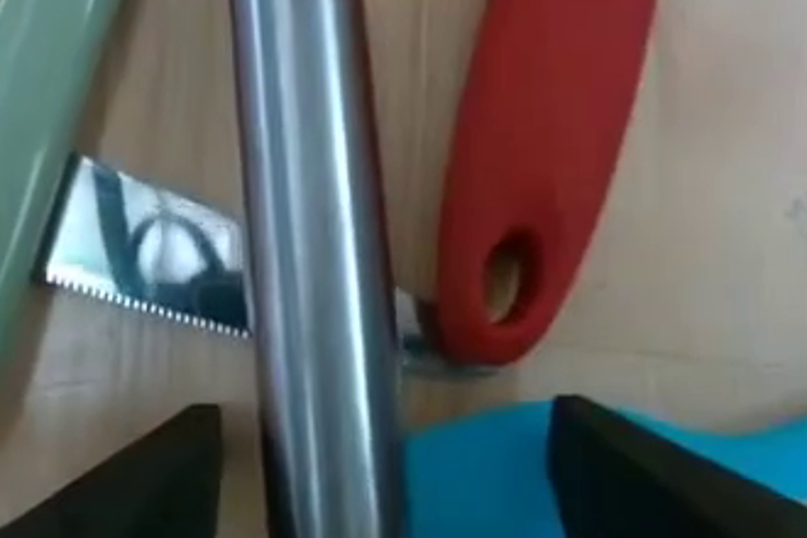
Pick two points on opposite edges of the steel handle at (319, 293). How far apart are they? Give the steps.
True size ≈ 1.7 cm
Edges: (250, 297), (391, 289)
Size in the image = √((391 − 250)² + (297 − 289)²) = 141 px
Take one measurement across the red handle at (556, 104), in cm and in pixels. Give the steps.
True size ≈ 2.2 cm
Edges: (468, 82), (627, 123)
Size in the image = √((627 − 468)² + (123 − 82)²) = 164 px
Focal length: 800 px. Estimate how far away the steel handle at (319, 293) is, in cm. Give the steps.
Distance from the camera = focal length × true size ÷ size in the image = 800 × 1.7 ÷ 141 = 9.6 cm
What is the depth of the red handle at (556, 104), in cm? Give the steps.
Distance from the camera = focal length × true size ÷ size in the image = 800 × 2.2 ÷ 164 = 10.7 cm
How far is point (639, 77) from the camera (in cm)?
10.8
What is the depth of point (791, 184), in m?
0.12
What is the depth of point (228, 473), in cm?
11.1
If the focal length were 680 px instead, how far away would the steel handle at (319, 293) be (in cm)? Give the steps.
Distance from the camera = focal length × true size ÷ size in the image = 680 × 1.7 ÷ 141 = 8.2 cm
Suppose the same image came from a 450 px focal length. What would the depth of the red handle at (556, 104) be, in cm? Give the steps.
Distance from the camera = focal length × true size ÷ size in the image = 450 × 2.2 ÷ 164 = 6.0 cm
